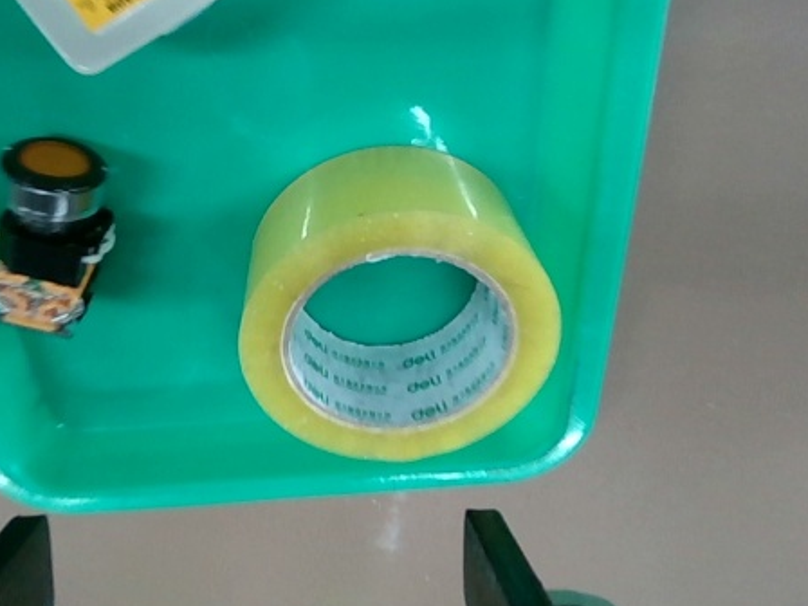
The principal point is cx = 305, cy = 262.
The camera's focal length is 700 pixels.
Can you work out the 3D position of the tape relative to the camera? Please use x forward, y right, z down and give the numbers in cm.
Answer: [27.5, 4.8, 5.3]
